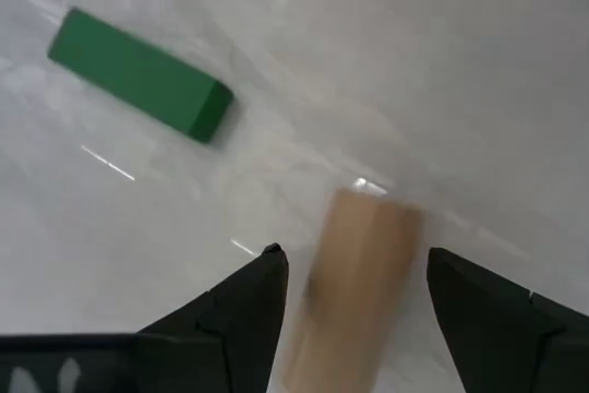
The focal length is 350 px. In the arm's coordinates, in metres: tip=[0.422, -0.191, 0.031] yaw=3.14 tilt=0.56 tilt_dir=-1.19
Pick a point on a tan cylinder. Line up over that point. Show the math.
Tan cylinder: pixel (351, 285)
Going straight down, the gripper lands at: (364, 261)
Gap right in the image ≈ -0.004 m
Gap up in the image ≈ -0.008 m
Image right, in the arm's axes = (cos(yaw), sin(yaw)) = (cos(3.14), sin(3.14)) = (-1.000, 0.002)
Image up, in the arm's axes = (-sin(yaw), cos(yaw)) = (-0.002, -1.000)
Move = gap right × image right + gap up × image up = -0.004 × (-1.000, 0.002) + (-0.008) × (-0.002, -1.000) = (0.004, 0.008) m
Goal = tip + move = (0.422, -0.191) + (0.004, 0.008) = (0.426, -0.183) m
Distance to move = √(0.004² + 0.008²) = 0.009 m
Already lined up (within 0.02 m)? 0.009 < 0.02, so yes
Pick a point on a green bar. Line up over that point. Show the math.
Green bar: pixel (142, 74)
Going straight down, the gripper lands at: (364, 261)
Gap right in the image ≈ -0.087 m
Gap up in the image ≈ 0.075 m
Image right, in the arm's axes = (cos(yaw), sin(yaw)) = (cos(3.14), sin(3.14)) = (-1.000, 0.002)
Image up, in the arm's axes = (-sin(yaw), cos(yaw)) = (-0.002, -1.000)
Move = gap right × image right + gap up × image up = -0.087 × (-1.000, 0.002) + 0.075 × (-0.002, -1.000) = (0.087, -0.075) m
Goal = tip + move = (0.422, -0.191) + (0.087, -0.075) = (0.509, -0.266) m
Distance to move = √(0.087² + (-0.075)²) = 0.115 m
Already lined up (within 0.02 m)? 0.115 ≥ 0.02, so no
